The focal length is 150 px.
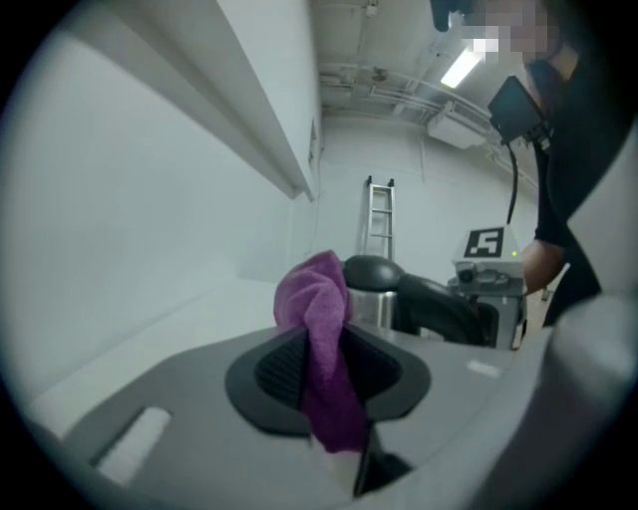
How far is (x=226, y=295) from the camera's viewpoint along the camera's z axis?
0.479m

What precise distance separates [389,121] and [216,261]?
2805mm

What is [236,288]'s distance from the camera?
21.48 inches

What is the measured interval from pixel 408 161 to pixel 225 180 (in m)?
2.395

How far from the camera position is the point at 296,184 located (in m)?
1.324

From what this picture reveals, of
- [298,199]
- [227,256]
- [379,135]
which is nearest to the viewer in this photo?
[227,256]

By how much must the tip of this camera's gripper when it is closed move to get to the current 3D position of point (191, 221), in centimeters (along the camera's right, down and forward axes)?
(-37.4, -14.0, 24.5)

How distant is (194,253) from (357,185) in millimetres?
2021

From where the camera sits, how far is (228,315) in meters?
0.376

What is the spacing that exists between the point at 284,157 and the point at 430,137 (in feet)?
8.290

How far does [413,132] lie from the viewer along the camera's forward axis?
1747 mm

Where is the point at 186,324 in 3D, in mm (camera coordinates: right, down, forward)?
(-349, 193, 299)

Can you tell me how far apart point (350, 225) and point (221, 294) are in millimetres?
1801

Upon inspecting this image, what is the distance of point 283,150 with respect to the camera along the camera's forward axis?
2.299 ft

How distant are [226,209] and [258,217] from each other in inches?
10.94

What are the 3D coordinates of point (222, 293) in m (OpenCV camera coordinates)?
(-0.351, 0.153, 0.486)

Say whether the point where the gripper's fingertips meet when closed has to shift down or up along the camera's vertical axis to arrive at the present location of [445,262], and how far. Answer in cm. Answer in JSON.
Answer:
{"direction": "down", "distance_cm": 12.3}

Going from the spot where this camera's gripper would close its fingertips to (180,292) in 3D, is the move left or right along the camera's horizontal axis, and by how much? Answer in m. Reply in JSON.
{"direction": "left", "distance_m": 0.417}

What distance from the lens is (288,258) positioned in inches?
60.66

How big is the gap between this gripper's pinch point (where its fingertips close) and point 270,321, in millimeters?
338

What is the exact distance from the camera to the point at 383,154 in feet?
6.074

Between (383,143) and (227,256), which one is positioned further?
(383,143)

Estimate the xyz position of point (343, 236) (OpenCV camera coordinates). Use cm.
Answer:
(33.6, -20.6, 204.0)

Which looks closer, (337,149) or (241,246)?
(241,246)

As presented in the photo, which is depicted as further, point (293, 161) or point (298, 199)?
point (298, 199)

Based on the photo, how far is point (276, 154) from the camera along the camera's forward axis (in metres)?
0.758

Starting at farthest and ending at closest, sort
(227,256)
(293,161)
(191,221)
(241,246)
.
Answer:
(293,161), (241,246), (227,256), (191,221)
